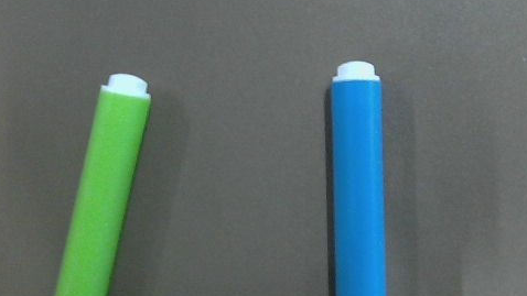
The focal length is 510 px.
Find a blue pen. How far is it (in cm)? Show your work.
Location: (358, 210)
Edge pixels: (332, 208), (383, 207)
Size in the image = sqrt((383 - 332)^2 + (208 - 207)^2) = 51 px
True size: about 1.6 cm
Depth = focal length * true size / size in the image = 510 * 1.6 / 51 = 16.0 cm
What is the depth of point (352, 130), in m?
0.16
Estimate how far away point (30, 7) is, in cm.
17.4
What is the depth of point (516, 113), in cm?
17.1
